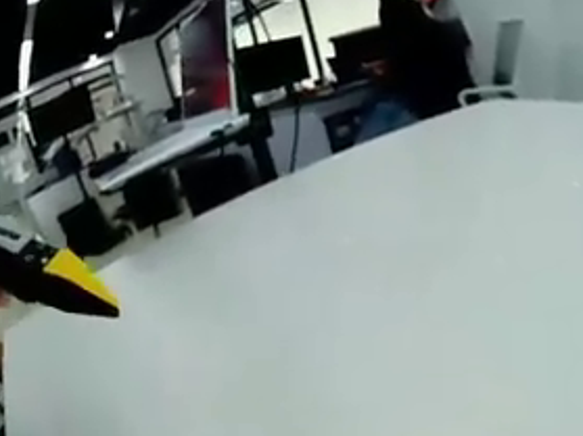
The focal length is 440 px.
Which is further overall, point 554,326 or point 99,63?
point 99,63

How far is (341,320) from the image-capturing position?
300mm

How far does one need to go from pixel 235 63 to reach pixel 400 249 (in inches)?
16.99

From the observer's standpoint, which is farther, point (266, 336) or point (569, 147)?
point (569, 147)

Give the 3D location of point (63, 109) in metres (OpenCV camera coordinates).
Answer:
(-1.828, -0.917, 3.149)

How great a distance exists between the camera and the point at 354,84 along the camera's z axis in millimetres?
2142

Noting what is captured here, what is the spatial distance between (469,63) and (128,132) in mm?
3476

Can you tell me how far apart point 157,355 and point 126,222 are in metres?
3.633

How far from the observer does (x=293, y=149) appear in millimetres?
2091

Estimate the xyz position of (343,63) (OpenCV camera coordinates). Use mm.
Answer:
(266, -870, 2361)

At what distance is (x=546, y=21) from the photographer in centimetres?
176.3

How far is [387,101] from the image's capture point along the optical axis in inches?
82.89

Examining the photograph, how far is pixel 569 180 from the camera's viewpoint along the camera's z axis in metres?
0.434

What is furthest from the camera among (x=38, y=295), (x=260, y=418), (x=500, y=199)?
(x=500, y=199)

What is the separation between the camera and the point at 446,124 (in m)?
0.869

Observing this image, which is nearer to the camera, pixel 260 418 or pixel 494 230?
pixel 260 418

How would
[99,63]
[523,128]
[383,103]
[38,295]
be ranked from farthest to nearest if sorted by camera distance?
[99,63]
[383,103]
[523,128]
[38,295]

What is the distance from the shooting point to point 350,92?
6.934ft

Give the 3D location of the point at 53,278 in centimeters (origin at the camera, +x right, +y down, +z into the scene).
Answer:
(-12.3, 2.6, 20.2)

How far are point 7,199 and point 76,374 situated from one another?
4.709m

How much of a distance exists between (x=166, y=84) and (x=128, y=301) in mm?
5270

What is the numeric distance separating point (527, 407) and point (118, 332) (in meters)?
0.344

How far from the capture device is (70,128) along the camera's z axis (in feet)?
10.464
